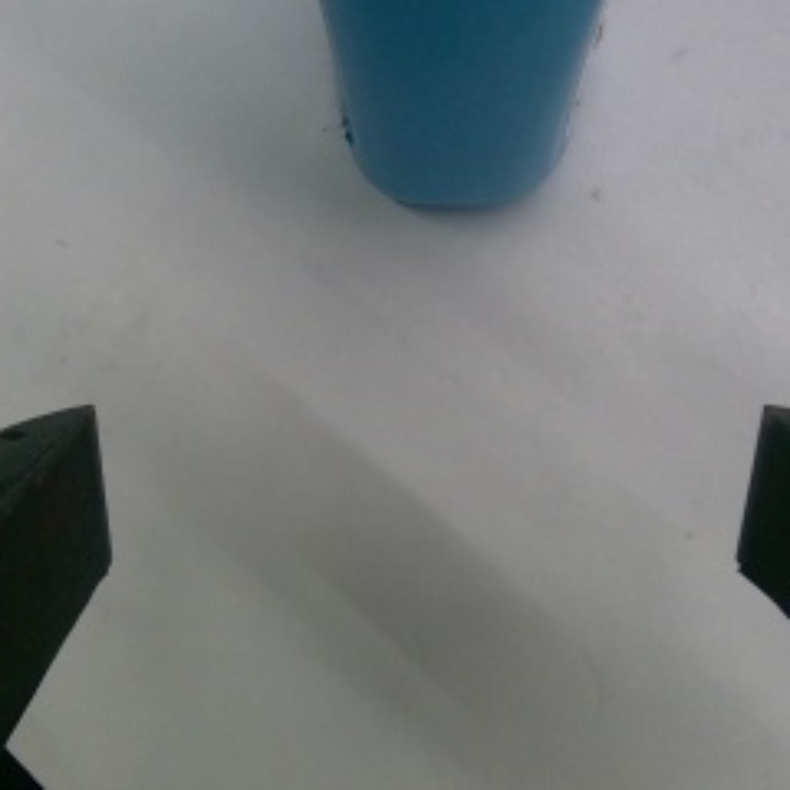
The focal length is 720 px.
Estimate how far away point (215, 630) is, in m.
0.14
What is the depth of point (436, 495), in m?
0.14
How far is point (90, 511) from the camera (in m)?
0.09
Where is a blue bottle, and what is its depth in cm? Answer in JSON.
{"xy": [459, 70], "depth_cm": 9.9}
